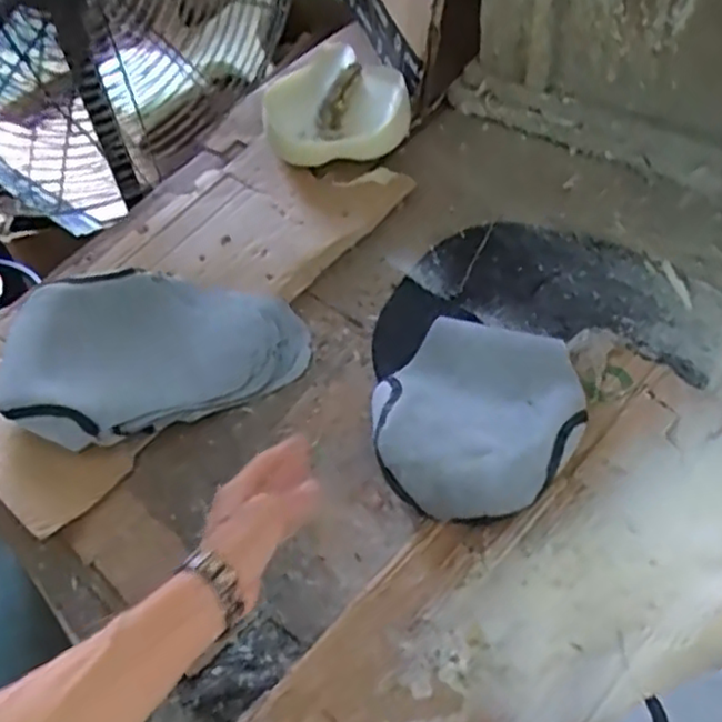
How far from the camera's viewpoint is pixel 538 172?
1.013 metres

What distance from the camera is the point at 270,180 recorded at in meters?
1.028

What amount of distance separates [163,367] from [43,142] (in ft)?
1.608

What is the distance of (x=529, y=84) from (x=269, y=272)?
0.449 m

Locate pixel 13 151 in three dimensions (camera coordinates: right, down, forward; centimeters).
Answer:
(-49.8, -30.0, 110.5)

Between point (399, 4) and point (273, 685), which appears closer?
point (273, 685)

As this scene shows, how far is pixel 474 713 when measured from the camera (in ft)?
2.066

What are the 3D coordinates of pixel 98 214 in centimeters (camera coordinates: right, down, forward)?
(-44.3, -24.6, 129.9)

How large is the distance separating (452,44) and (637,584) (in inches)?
28.60

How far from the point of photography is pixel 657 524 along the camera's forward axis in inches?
28.19

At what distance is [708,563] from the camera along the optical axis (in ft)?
2.245

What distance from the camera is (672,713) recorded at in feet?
1.573

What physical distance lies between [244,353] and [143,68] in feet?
2.200

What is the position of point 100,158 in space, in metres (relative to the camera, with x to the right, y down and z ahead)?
(-0.390, -0.303, 1.152)

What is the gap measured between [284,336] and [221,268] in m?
0.146

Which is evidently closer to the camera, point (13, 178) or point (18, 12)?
point (18, 12)

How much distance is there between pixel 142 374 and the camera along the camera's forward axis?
0.818 m

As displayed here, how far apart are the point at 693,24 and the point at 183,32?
35.14 inches

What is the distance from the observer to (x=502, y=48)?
1.039 metres

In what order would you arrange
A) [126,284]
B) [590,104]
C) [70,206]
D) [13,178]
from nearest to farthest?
1. [126,284]
2. [590,104]
3. [13,178]
4. [70,206]

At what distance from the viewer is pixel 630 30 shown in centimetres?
92.6

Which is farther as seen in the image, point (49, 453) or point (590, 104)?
point (590, 104)

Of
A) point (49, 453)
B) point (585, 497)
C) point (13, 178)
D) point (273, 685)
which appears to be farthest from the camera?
point (13, 178)
